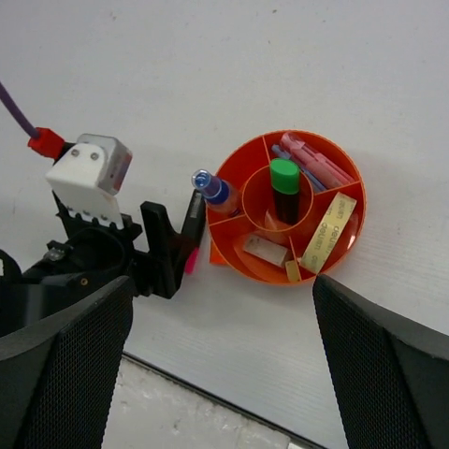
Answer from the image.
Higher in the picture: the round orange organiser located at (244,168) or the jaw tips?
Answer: The round orange organiser located at (244,168)
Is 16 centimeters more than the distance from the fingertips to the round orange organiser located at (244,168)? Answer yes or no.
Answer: No
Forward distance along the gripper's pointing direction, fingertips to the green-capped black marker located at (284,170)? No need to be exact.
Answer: 15 centimeters
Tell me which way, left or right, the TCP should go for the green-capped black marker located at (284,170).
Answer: Right
